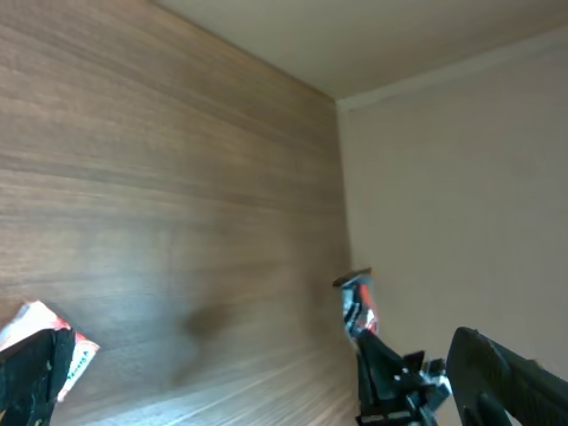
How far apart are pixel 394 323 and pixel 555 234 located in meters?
0.309

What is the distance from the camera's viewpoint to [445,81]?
0.721 meters

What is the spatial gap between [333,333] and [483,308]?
0.860 feet

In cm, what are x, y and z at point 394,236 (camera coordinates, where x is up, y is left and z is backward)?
(-4.5, -21.5, -76.7)

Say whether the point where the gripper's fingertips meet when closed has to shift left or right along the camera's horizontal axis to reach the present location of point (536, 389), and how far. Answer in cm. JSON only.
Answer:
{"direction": "right", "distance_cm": 5.1}

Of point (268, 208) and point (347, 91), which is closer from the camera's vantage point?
point (268, 208)

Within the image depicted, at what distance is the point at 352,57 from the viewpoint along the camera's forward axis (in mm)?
670

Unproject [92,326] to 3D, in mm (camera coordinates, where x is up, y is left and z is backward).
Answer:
(-111, 188, -363)

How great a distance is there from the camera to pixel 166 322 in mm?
434

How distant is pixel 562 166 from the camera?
61.7 centimetres

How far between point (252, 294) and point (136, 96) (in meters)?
0.310

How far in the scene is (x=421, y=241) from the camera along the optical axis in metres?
0.737

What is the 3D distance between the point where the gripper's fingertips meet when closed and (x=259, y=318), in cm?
48.9

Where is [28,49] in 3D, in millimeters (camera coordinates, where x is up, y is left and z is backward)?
(155, 240, -343)

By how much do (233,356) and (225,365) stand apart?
0.018m

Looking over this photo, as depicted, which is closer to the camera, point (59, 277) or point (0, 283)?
point (0, 283)

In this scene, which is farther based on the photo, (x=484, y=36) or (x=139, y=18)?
(x=484, y=36)

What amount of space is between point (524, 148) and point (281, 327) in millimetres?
489

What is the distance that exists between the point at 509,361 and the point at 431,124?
0.722 m

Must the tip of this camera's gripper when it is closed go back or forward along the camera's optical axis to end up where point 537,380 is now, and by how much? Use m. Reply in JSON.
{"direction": "back", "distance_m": 0.024}

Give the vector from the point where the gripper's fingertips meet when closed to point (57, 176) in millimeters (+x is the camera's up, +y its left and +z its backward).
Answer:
(68, 209, -257)

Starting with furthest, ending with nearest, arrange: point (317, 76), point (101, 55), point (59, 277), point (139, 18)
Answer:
point (317, 76) → point (139, 18) → point (101, 55) → point (59, 277)

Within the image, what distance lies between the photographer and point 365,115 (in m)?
0.813

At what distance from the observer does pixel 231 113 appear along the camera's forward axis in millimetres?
569

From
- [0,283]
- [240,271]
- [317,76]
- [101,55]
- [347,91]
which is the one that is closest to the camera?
[0,283]

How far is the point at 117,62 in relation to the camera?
42.0cm

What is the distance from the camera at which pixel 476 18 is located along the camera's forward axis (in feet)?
1.930
